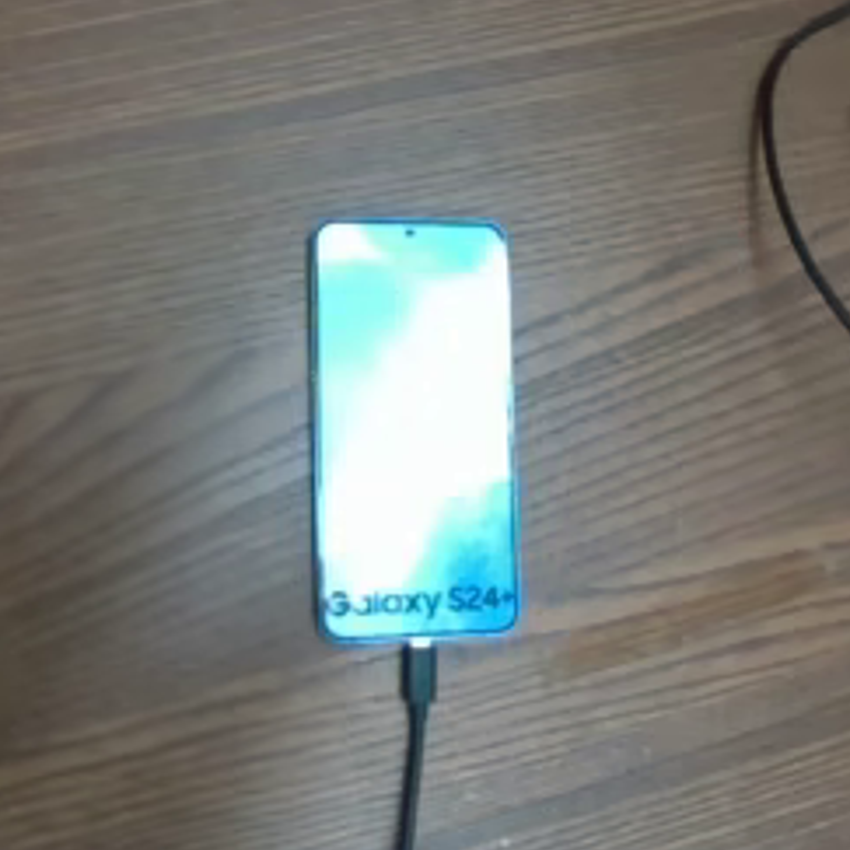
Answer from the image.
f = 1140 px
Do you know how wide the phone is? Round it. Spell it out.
eight centimetres

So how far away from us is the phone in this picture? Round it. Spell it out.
forty-three centimetres

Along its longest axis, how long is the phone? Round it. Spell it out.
sixteen centimetres

